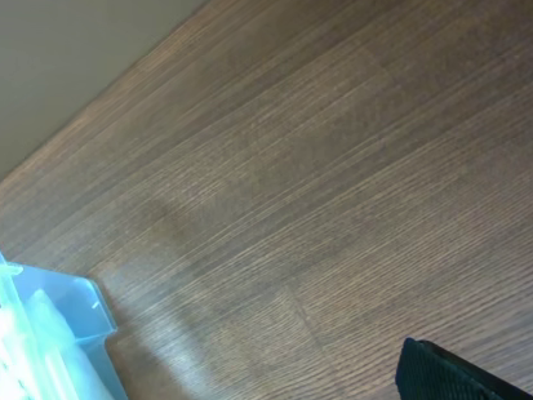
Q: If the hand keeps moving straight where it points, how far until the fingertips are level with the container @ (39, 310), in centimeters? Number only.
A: 17.7
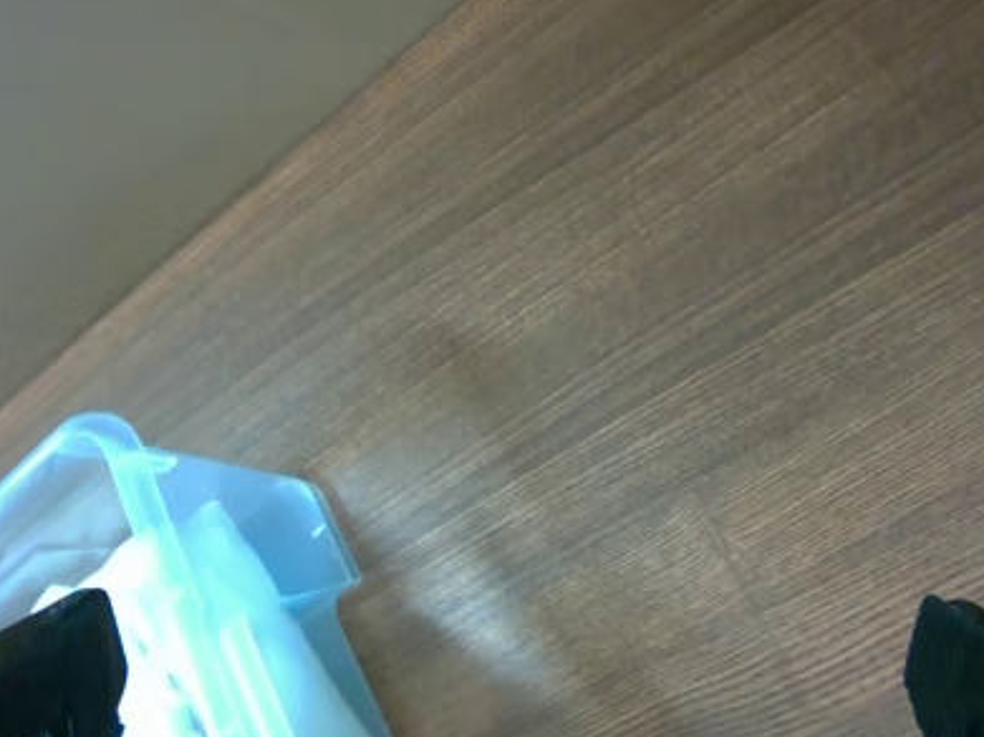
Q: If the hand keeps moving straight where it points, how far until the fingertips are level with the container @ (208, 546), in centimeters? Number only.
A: 17.5
